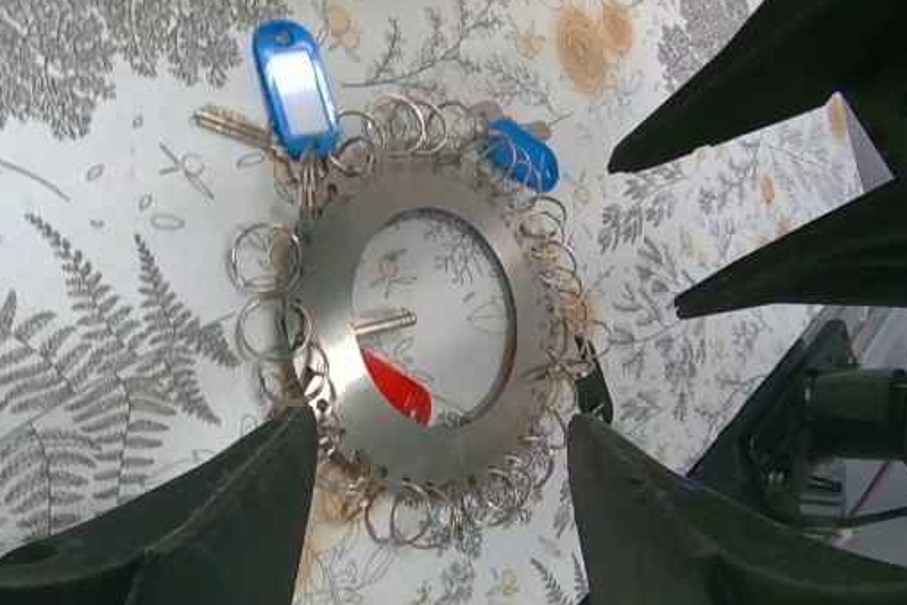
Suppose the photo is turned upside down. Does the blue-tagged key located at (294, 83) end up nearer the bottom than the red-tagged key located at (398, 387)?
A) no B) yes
B
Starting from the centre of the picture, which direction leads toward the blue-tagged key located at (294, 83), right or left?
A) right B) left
B
